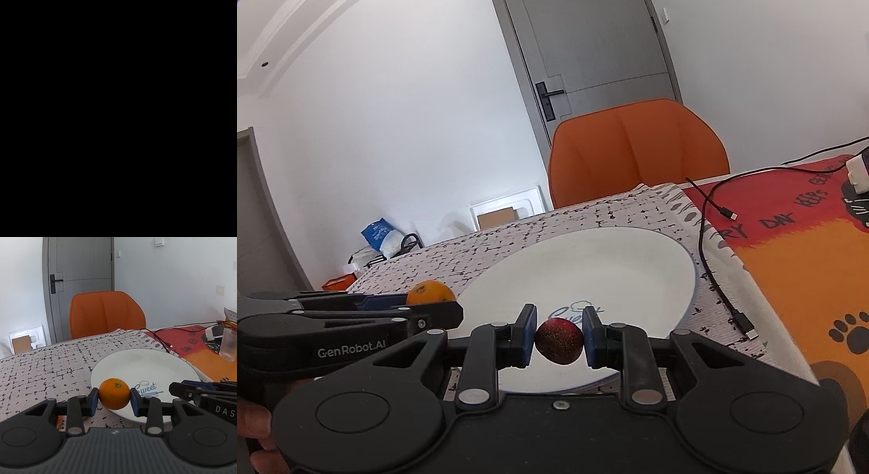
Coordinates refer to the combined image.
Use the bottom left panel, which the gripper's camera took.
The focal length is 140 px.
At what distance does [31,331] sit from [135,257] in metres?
1.413

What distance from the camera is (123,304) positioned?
0.800 metres

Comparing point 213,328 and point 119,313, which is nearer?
point 213,328

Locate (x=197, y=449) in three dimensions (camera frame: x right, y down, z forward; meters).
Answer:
(0.034, 0.040, 0.040)

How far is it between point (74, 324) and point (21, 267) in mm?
1256

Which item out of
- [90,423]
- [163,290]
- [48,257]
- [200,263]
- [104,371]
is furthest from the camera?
[48,257]

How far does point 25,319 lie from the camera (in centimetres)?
127.0

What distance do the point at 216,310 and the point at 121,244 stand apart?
1.320 metres

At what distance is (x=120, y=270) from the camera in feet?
4.570

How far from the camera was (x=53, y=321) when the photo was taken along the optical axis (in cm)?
145.5

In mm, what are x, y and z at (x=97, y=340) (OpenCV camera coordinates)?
(-73, -50, 460)

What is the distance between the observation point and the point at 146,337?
0.471 metres

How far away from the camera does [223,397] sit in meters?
0.088

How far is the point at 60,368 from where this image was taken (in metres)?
0.314

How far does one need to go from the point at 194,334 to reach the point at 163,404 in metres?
0.601

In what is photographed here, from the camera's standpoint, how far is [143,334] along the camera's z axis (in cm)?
49.2

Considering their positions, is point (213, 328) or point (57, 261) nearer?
point (213, 328)
